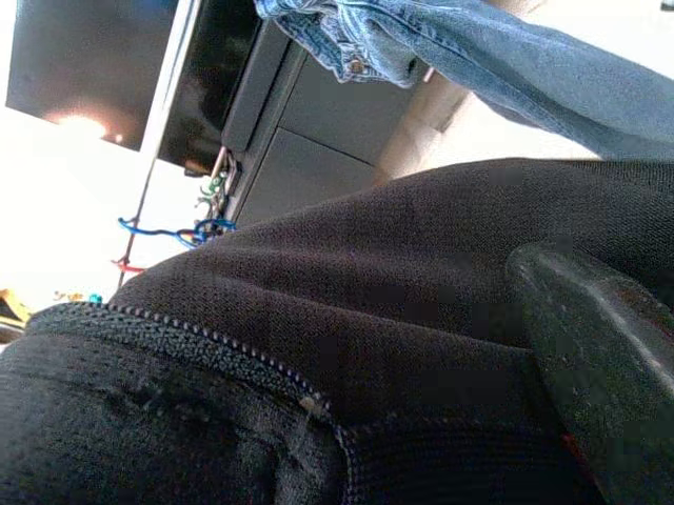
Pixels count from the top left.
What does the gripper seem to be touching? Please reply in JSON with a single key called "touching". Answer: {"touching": "black fabric"}
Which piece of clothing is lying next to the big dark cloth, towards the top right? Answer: A pair of blue jeans
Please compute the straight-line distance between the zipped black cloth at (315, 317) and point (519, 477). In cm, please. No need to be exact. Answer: 4
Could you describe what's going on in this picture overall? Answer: The view looks tilted on its side, with a large piece of black fabric with ridged seams filling much of the foreground. Some blue denim lies beyond it, and behind are a dark screen, grey cabinet panels and a few colourful thin items. A bright, washed-out area fills the left side.
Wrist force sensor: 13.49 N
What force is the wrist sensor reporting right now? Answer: The wrist sensor is reporting 13.49 N.
